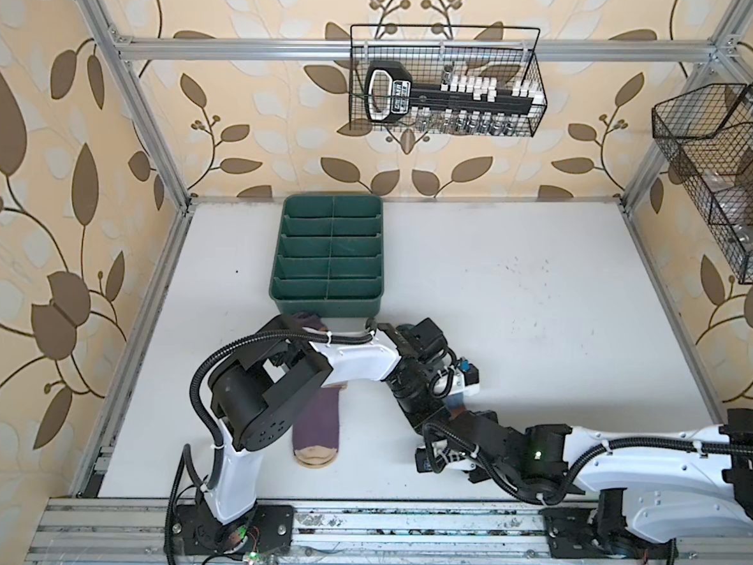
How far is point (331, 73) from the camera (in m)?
0.983
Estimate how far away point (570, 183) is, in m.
1.222
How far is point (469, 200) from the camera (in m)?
1.227
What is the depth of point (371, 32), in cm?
91.9
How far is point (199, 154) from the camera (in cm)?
115.7
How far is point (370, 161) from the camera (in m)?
1.169
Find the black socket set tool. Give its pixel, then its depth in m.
(391, 95), 0.852 m
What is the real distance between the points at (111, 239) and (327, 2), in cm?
64.1
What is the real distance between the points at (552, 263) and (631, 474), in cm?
63.6
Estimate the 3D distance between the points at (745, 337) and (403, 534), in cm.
72.6
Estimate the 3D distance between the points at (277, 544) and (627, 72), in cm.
110.2
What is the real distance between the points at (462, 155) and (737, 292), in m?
0.629
